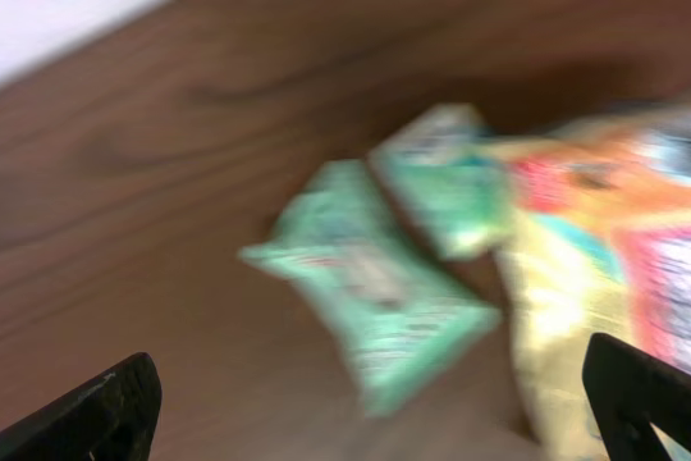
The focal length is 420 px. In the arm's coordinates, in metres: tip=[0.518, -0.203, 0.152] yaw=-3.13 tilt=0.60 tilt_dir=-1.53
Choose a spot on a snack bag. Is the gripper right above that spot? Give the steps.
Snack bag: at (403, 318)
Going straight down, the gripper lands at: (367, 335)
Error right in the image ≈ 0.019 m
Error up in the image ≈ 0.010 m
Image right, in the arm's axes = (cos(yaw), sin(yaw)) = (cos(-3.13), sin(-3.13)) = (-1.000, -0.012)
Image up, in the arm's axes = (-sin(yaw), cos(yaw)) = (0.012, -1.000)
Move = error right × image right + error up × image up = 0.019 × (-1.000, -0.012) + 0.010 × (0.012, -1.000) = (-0.019, -0.010) m
Target = tip + move = (0.518, -0.203) + (-0.019, -0.010) = (0.499, -0.213) m
Length of the move = √((-0.019)² + (-0.010)²) = 0.021 m
Lined up (within 0.02 m)? 0.021 ≥ 0.02, so no
